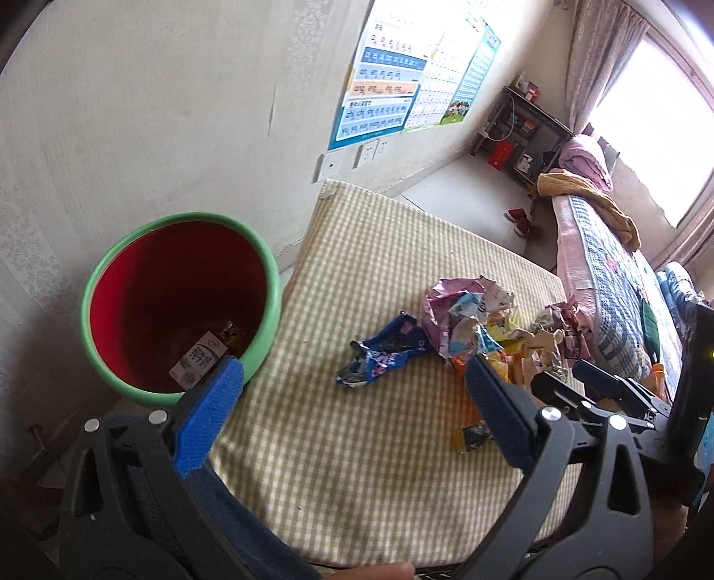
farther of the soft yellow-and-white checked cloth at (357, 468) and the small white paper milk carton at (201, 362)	the small white paper milk carton
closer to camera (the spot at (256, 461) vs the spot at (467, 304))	the spot at (256, 461)
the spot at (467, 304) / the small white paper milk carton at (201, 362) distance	0.417 metres
